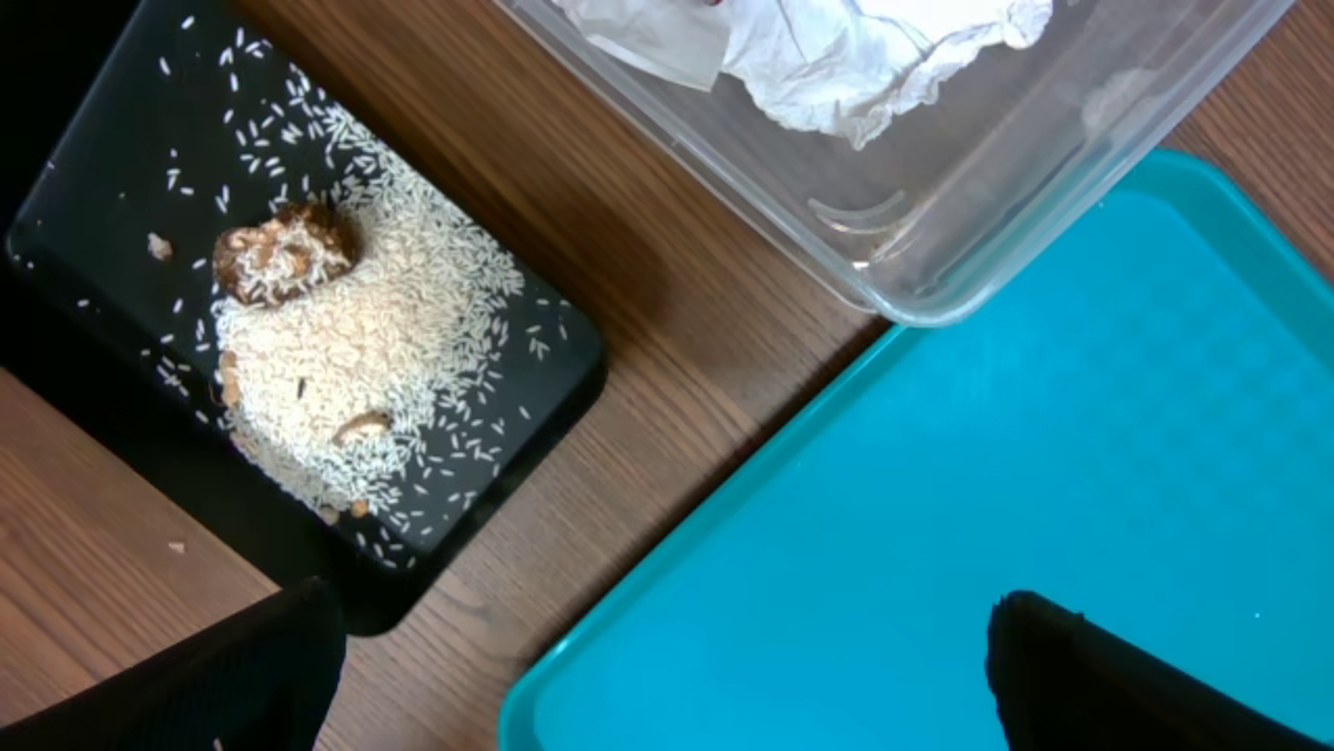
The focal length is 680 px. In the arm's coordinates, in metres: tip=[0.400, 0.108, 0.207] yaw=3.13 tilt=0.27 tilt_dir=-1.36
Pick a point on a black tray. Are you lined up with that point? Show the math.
Black tray: pixel (90, 293)
Going straight down, the gripper lands at: (695, 360)
Offset right in the picture ≈ -0.290 m
Offset up in the picture ≈ 0.028 m
Picture right, in the arm's axes = (cos(yaw), sin(yaw)) = (cos(3.13), sin(3.13)) = (-1.000, 0.012)
Picture up, in the arm's axes = (-sin(yaw), cos(yaw)) = (-0.012, -1.000)
Move = offset right × picture right + offset up × picture up = -0.290 × (-1.000, 0.012) + 0.028 × (-0.012, -1.000) = (0.290, -0.031) m
Goal = tip + move = (0.400, 0.108) + (0.290, -0.031) = (0.690, 0.077) m
Length of the move = √(0.290² + (-0.031)²) = 0.292 m
Lined up (within 0.02 m)? 0.292 ≥ 0.02, so no
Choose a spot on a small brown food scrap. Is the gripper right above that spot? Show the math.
Small brown food scrap: pixel (280, 257)
Going straight down, the gripper lands at: (695, 360)
Offset right in the picture ≈ -0.176 m
Offset up in the picture ≈ 0.046 m
Picture right, in the arm's axes = (cos(yaw), sin(yaw)) = (cos(3.13), sin(3.13)) = (-1.000, 0.012)
Picture up, in the arm's axes = (-sin(yaw), cos(yaw)) = (-0.012, -1.000)
Move = offset right × picture right + offset up × picture up = -0.176 × (-1.000, 0.012) + 0.046 × (-0.012, -1.000) = (0.175, -0.048) m
Goal = tip + move = (0.400, 0.108) + (0.175, -0.048) = (0.575, 0.060) m
Length of the move = √(0.175² + (-0.048)²) = 0.181 m
Lined up (within 0.02 m)? 0.181 ≥ 0.02, so no
